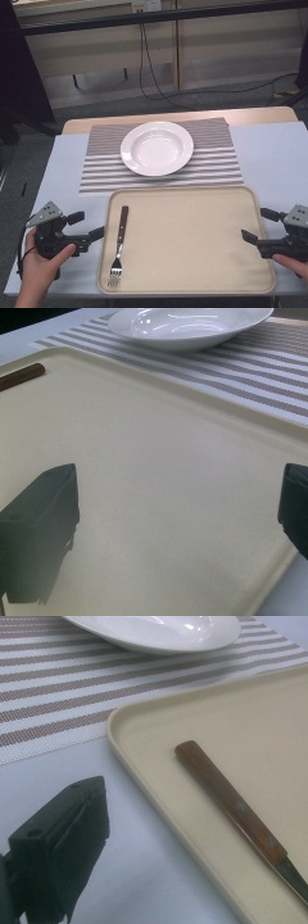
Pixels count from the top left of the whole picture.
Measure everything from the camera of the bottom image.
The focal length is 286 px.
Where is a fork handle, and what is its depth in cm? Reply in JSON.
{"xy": [228, 798], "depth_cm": 18.4}
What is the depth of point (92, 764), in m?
0.188
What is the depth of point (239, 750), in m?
0.229
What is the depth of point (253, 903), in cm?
14.7
